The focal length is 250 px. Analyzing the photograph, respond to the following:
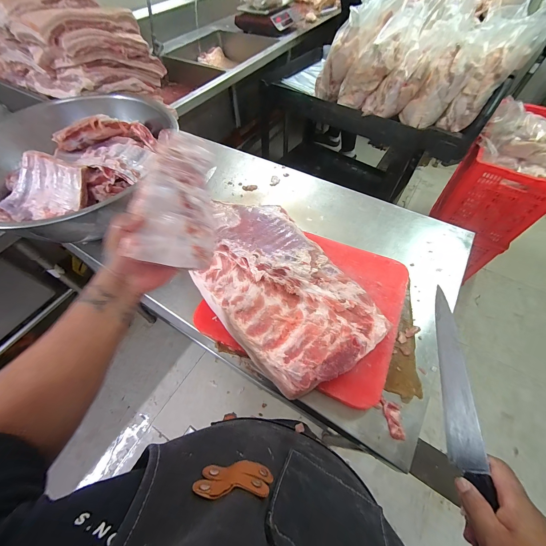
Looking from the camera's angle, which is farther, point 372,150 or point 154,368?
point 372,150

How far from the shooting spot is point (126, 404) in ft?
4.23

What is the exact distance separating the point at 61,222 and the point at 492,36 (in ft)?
4.92

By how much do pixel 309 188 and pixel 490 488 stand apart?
2.420 ft

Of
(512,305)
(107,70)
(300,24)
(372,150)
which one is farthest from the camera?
(372,150)

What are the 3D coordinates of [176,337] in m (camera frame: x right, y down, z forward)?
(-0.544, 0.367, 1.423)

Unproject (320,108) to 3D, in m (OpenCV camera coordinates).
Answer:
(0.246, -0.854, 1.303)

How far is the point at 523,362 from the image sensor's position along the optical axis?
149.0 centimetres

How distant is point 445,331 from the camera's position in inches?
14.77

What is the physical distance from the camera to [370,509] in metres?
0.26

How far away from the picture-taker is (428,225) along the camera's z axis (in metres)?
0.69

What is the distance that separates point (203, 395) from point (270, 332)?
1090 millimetres

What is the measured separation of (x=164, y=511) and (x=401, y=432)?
1.302 ft

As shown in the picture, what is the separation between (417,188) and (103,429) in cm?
271.4

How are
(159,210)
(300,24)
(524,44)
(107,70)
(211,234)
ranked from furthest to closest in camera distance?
(300,24), (524,44), (107,70), (211,234), (159,210)

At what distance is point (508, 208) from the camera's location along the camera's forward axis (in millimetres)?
1157

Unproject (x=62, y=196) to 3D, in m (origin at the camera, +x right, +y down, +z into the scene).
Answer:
(-0.475, -0.174, 0.569)

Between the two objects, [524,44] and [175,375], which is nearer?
[524,44]

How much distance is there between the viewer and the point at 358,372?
45.7cm

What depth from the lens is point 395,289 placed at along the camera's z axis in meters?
0.54

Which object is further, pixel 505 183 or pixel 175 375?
pixel 175 375

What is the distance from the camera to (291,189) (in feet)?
2.60

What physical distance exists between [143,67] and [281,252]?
87.2 cm
